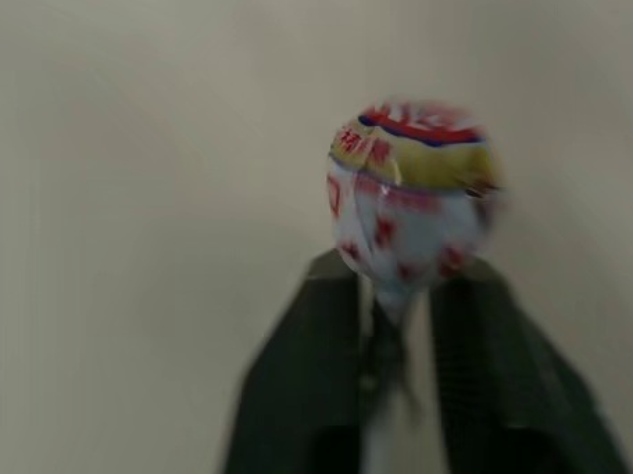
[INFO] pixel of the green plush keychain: green plush keychain not visible
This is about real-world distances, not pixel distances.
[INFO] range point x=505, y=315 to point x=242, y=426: 4 centimetres
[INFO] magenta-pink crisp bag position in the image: can't see any magenta-pink crisp bag
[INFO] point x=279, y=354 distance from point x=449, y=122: 4 centimetres
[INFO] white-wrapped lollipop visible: true
